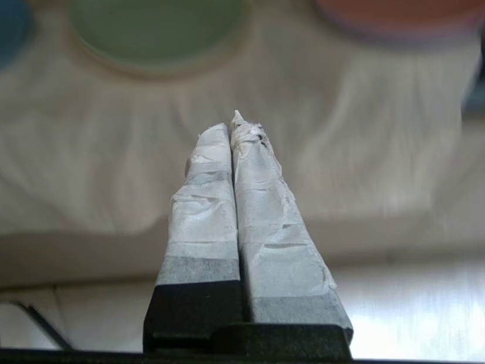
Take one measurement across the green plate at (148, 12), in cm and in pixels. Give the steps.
Real size ≈ 18.8 cm
Edge pixels: (71, 12), (243, 12)
Size in pixels = 243 - 71 = 172 px
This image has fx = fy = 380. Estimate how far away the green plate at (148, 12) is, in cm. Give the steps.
Distance = focal length × real size / size in pixels = 380 × 18.8 / 172 = 41.5 cm
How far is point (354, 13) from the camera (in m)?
0.43
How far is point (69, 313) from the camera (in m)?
0.72
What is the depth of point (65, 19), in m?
0.43
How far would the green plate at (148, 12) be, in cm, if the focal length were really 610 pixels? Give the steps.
Distance = focal length × real size / size in pixels = 610 × 18.8 / 172 = 66.7 cm
